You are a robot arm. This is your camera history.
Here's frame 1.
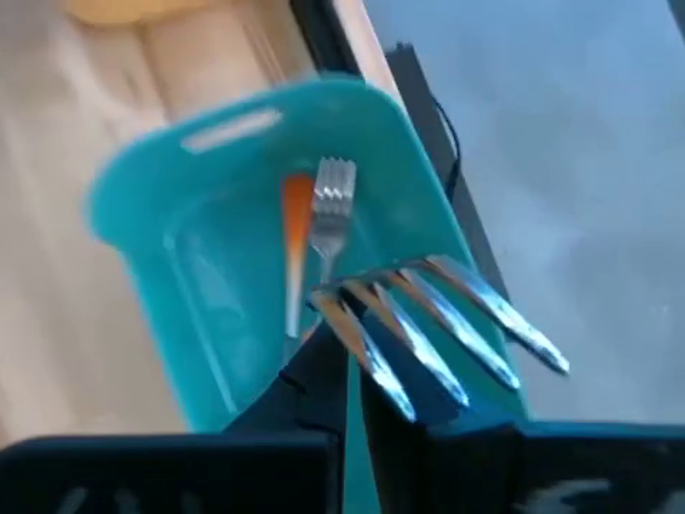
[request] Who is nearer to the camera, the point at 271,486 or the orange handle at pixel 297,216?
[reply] the point at 271,486
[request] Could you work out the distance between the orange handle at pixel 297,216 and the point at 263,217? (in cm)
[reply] 2.0 cm
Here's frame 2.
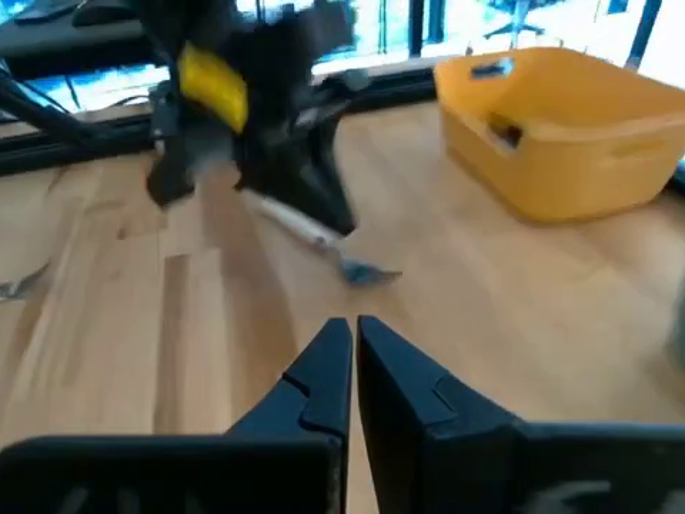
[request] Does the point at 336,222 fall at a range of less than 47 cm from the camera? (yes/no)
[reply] yes
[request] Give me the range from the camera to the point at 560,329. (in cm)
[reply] 28.8 cm
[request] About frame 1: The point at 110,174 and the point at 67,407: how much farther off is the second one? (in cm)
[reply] 6.0 cm
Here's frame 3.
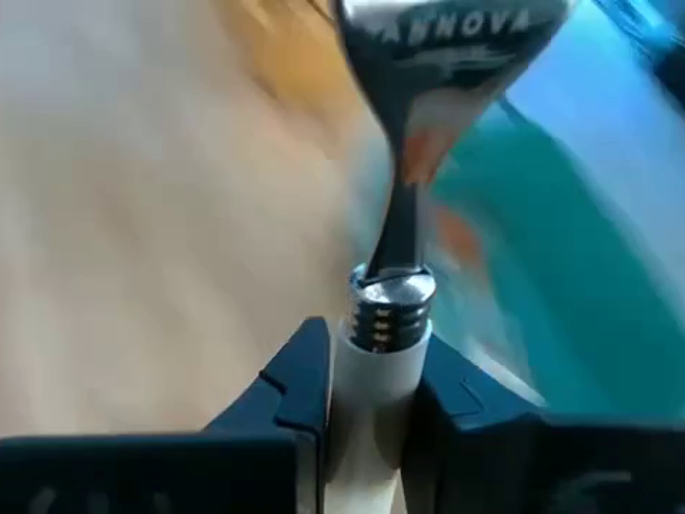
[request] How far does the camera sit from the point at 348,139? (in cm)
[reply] 35.6 cm
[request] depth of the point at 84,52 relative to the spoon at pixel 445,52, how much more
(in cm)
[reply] 25.4 cm
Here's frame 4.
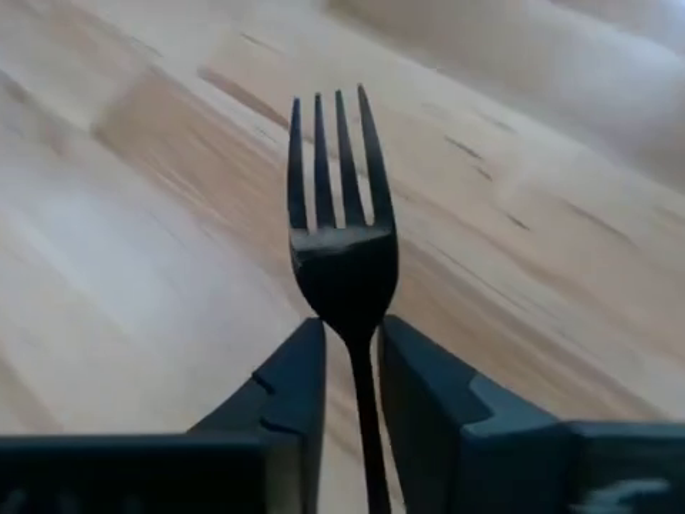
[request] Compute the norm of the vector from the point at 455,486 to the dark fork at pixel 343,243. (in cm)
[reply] 5.4 cm
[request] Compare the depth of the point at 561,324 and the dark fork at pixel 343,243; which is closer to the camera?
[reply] the dark fork at pixel 343,243
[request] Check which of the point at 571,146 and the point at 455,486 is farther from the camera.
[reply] the point at 571,146
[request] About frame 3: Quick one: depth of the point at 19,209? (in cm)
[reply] 24.9 cm
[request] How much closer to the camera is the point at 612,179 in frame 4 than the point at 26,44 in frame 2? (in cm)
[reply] 60.2 cm
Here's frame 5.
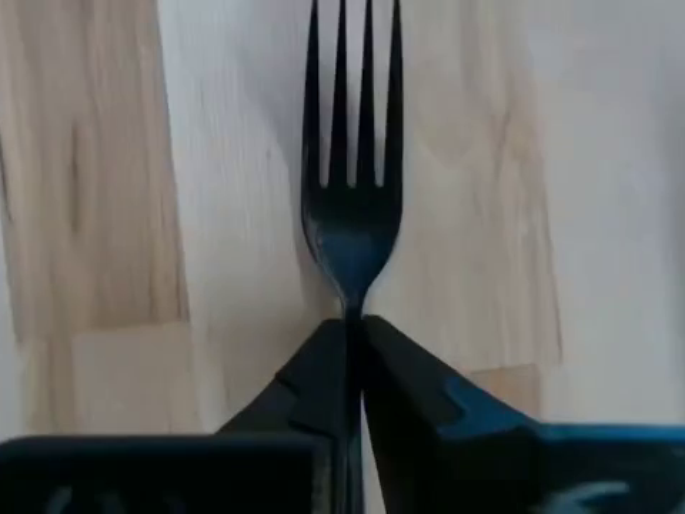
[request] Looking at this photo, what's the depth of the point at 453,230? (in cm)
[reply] 10.6 cm
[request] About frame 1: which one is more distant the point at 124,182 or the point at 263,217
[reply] the point at 263,217
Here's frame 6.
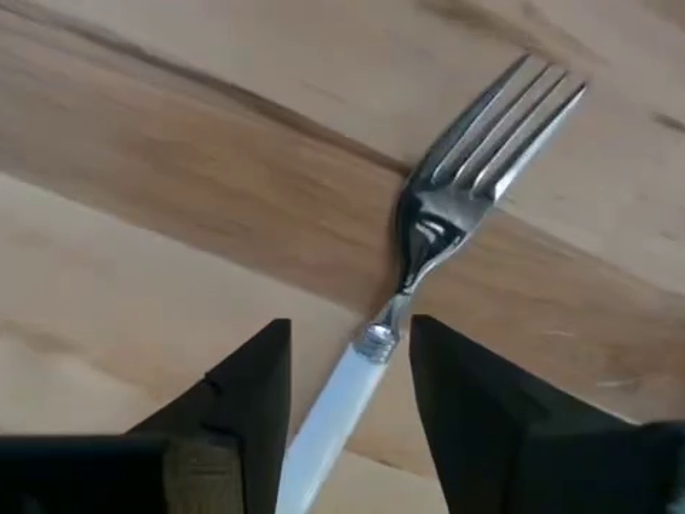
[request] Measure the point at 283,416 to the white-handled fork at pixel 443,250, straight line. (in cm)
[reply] 6.5 cm
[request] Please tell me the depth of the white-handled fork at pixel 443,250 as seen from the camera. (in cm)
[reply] 12.9 cm
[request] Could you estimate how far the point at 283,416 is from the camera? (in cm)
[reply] 8.8 cm
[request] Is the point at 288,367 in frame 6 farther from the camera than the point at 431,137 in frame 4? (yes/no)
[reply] no
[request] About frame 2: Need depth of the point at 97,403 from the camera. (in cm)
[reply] 25.7 cm
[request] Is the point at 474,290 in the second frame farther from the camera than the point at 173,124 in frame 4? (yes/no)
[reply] yes
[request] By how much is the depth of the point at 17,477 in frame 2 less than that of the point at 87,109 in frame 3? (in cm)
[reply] 26.0 cm
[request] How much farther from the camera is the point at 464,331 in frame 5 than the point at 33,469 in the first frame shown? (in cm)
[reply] 7.3 cm
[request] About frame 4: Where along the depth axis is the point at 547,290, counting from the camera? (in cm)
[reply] 13.7 cm
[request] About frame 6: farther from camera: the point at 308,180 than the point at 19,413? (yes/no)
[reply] no
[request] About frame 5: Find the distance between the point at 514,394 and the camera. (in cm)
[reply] 10.7 cm
